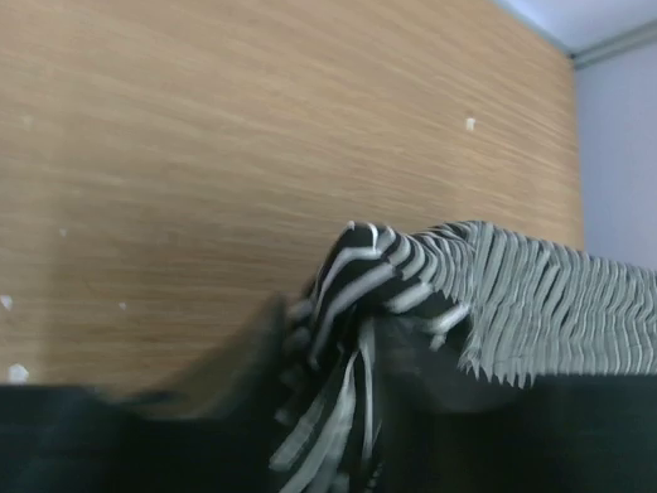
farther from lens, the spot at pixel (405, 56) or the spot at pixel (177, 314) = the spot at pixel (405, 56)
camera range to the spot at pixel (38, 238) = 305 millimeters
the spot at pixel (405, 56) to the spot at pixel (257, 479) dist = 536 millimeters
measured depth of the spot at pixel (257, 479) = 75 millimeters
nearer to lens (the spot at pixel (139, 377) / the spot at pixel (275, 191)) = the spot at pixel (139, 377)
